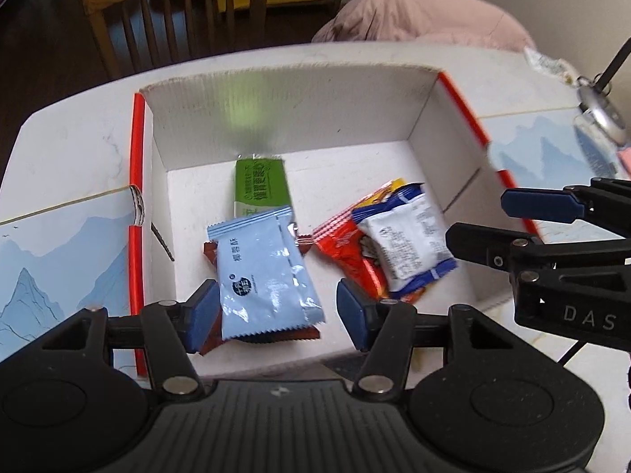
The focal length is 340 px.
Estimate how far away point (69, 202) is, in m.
0.307
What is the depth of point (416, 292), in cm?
24.5
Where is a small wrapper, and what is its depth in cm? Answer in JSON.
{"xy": [546, 64], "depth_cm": 54.6}
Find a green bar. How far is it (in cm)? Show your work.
Location: (260, 188)
Edges: (234, 189), (286, 178)
Span in the image = sqrt((286 - 234)**2 + (189 - 178)**2) = 53 px
True span ~ 4.6 cm
Depth = focal length * true span / span in the image = 340 * 4.6 / 53 = 29.5 cm
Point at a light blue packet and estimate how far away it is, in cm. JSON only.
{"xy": [265, 271], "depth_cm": 20.4}
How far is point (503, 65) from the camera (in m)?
0.512
